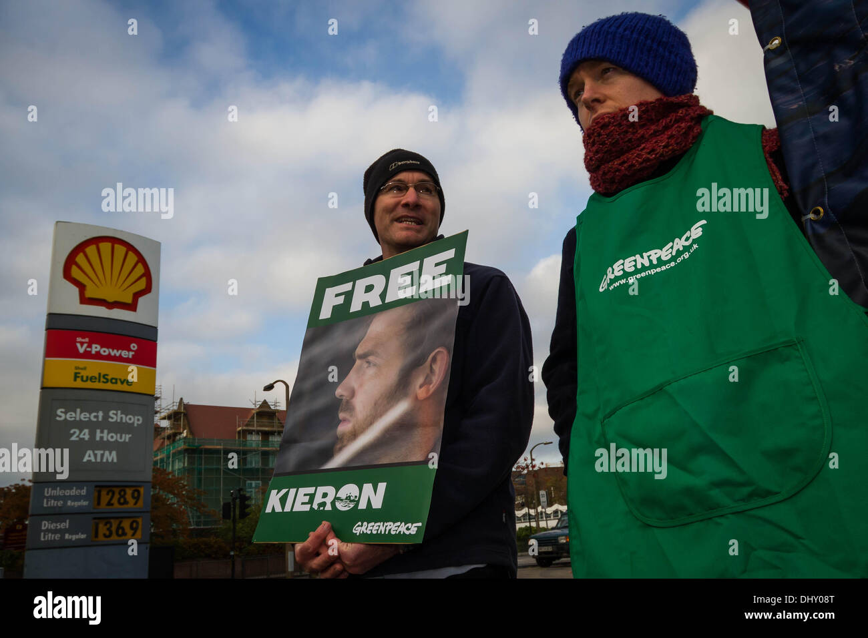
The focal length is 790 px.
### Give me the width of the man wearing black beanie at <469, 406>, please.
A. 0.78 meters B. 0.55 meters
B.

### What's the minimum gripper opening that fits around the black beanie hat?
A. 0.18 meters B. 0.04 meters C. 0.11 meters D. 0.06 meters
A.

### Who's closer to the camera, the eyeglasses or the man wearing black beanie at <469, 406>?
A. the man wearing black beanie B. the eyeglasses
A.

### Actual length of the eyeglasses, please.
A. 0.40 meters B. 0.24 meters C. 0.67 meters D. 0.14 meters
D.

